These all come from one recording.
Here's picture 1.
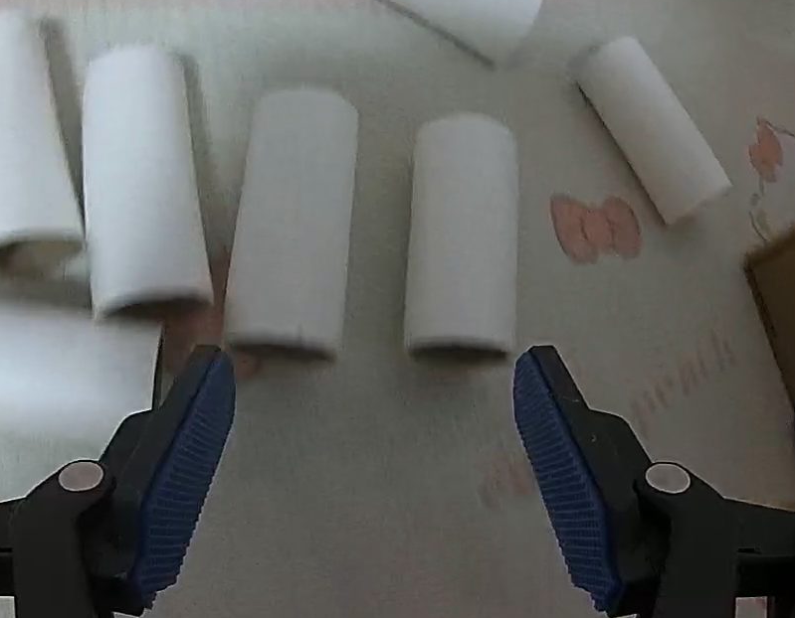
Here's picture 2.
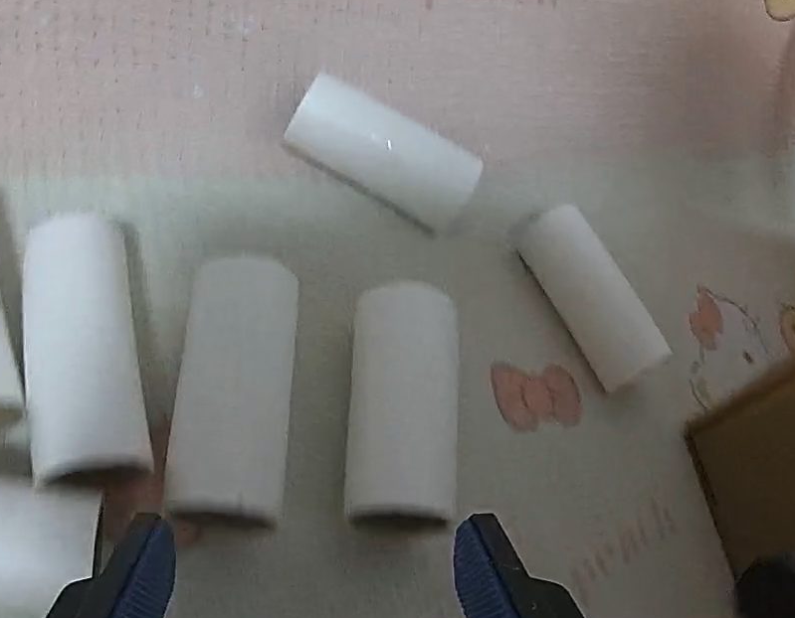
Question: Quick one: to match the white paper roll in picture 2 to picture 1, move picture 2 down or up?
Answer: up

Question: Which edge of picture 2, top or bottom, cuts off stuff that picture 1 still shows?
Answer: bottom

